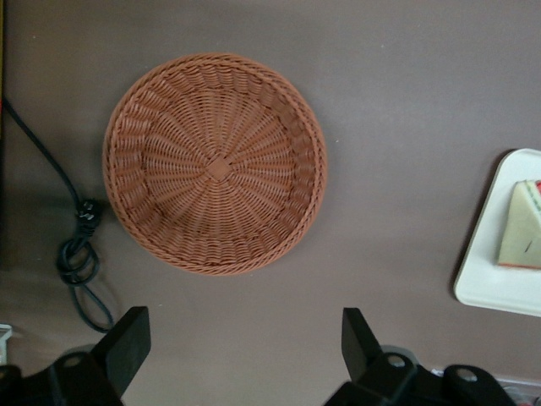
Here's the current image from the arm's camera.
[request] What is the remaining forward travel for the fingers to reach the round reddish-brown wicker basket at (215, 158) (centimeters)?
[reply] 32.0 centimeters
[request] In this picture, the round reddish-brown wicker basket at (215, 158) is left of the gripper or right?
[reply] left
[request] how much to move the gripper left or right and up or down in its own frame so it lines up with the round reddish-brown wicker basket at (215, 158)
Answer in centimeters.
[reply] 6.8 centimeters to the left, 7.0 centimeters up
